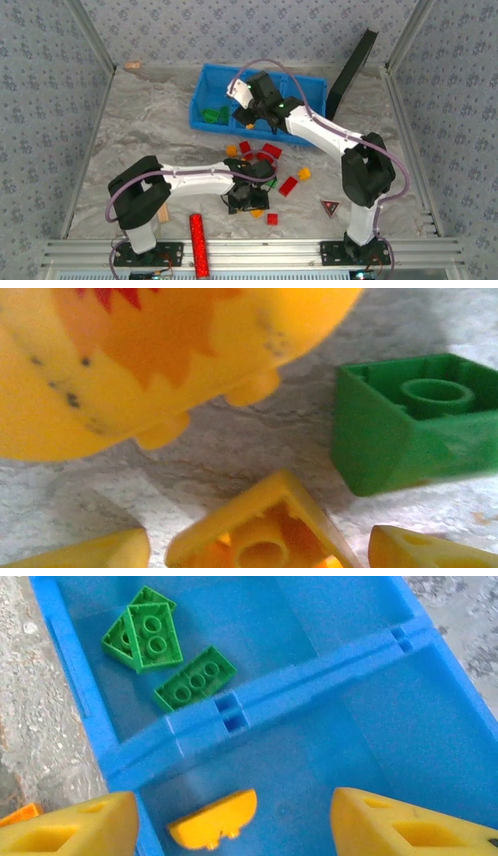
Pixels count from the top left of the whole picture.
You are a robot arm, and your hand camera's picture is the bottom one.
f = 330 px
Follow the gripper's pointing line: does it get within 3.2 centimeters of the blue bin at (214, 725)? yes
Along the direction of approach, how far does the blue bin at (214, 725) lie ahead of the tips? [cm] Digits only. 6.7
